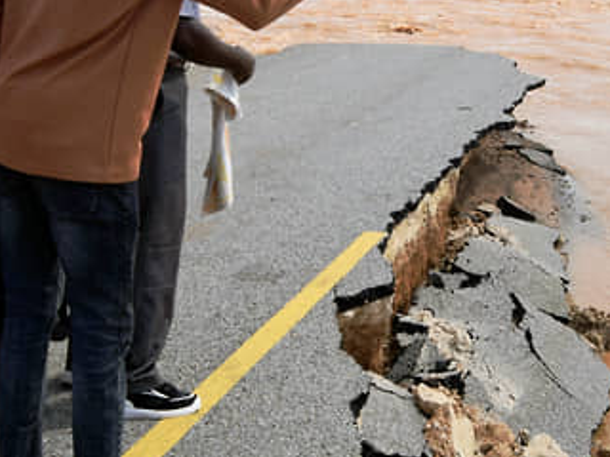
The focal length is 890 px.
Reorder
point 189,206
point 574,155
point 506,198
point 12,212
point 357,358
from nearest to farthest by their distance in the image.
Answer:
1. point 12,212
2. point 357,358
3. point 189,206
4. point 506,198
5. point 574,155

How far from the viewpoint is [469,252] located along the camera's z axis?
18.1 feet

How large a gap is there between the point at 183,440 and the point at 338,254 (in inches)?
69.6

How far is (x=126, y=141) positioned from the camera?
6.64 ft

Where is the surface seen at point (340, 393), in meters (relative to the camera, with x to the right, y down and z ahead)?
(0.14, 0.60, 3.40)

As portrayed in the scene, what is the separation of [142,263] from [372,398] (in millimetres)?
1069

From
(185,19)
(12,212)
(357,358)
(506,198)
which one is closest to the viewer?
(12,212)

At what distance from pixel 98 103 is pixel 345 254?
278 centimetres

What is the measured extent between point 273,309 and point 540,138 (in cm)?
684

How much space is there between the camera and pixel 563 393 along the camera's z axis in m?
4.37

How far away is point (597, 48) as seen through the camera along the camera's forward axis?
1673cm

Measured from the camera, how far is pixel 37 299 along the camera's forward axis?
2.26m

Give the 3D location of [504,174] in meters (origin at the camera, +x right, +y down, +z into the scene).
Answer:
(1.76, -0.48, 7.80)

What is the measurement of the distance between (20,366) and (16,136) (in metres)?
0.61

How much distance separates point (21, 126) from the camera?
2.00m

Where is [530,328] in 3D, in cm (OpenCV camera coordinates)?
(120, 52, 477)

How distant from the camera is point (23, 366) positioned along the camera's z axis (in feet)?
7.56

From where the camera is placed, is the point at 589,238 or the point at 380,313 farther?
the point at 589,238

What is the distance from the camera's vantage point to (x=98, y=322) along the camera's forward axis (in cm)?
216

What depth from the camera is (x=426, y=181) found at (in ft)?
19.1

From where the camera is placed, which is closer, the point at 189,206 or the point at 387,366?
the point at 387,366

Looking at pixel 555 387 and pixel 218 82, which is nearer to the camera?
pixel 218 82

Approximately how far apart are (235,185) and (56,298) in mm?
3489
